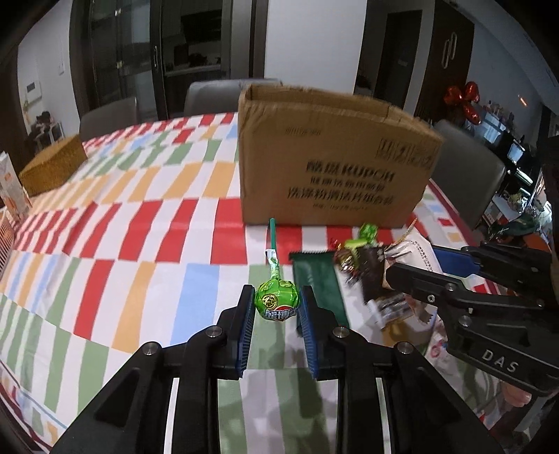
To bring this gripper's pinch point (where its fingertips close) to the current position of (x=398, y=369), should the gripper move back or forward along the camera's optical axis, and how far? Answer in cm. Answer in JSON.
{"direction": "back", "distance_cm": 7.4}

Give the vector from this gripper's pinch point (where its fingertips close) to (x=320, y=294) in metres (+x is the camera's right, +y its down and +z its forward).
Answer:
(0.044, 0.022, 0.074)

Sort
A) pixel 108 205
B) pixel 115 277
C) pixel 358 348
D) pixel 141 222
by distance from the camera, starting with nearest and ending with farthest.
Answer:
pixel 358 348, pixel 115 277, pixel 141 222, pixel 108 205

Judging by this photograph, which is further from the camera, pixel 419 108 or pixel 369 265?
pixel 419 108

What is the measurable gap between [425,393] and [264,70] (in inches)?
58.43

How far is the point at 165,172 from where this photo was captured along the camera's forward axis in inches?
13.99

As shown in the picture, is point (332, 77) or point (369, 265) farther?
point (332, 77)

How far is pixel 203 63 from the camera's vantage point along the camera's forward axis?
2409mm

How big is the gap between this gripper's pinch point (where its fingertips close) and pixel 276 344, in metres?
0.079

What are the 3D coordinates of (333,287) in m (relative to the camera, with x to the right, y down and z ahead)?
(0.058, 0.051, 0.209)

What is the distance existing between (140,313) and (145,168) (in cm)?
31.4

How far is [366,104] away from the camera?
272 millimetres

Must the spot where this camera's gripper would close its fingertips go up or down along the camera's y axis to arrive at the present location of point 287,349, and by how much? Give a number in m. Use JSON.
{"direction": "down", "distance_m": 0.066}

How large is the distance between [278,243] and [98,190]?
0.390 metres

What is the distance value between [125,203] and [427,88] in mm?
2820

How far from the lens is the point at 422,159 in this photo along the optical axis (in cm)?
19.3

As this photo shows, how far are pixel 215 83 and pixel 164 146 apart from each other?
0.403 m

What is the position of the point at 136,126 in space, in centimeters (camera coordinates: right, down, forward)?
(-50.2, -39.6, 57.1)

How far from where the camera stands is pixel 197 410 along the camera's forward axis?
0.137 ft

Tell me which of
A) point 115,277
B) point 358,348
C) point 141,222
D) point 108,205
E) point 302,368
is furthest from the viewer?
point 108,205

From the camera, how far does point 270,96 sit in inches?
10.53

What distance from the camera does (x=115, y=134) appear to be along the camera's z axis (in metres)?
0.541

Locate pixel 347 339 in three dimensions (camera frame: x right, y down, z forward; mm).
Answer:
(27, 40, 74)

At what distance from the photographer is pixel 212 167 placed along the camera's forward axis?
1.205 feet

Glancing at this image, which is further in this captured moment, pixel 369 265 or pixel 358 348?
pixel 369 265

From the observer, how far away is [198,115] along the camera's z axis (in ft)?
2.169

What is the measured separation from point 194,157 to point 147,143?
0.675 feet
